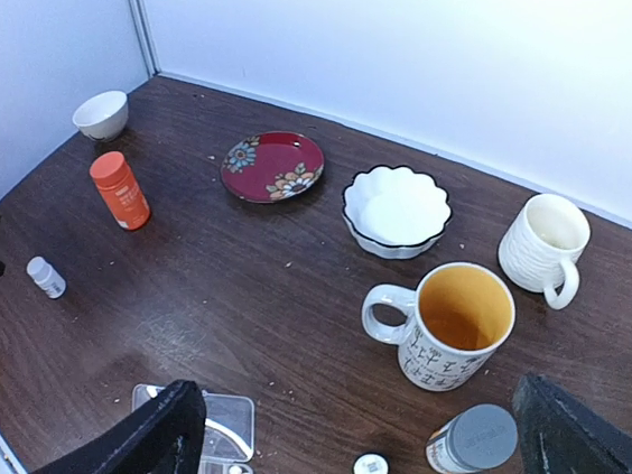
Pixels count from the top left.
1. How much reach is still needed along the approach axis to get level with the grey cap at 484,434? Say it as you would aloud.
eight centimetres
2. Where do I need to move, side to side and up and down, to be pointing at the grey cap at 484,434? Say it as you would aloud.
right nine centimetres, then down sixteen centimetres
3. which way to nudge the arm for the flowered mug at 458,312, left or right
right
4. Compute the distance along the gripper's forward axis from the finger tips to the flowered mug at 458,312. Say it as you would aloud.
twenty-three centimetres
